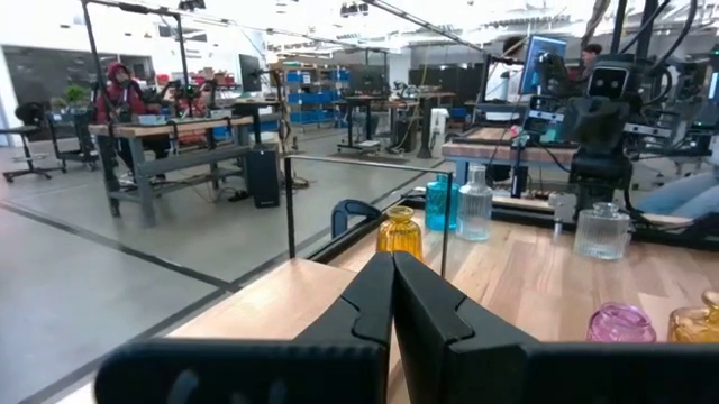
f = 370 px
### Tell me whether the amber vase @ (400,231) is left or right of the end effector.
right

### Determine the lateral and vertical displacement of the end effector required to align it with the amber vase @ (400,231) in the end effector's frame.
right: 3.6 centimeters / down: 13.0 centimeters

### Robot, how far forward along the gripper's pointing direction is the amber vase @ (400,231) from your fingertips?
31.7 centimeters

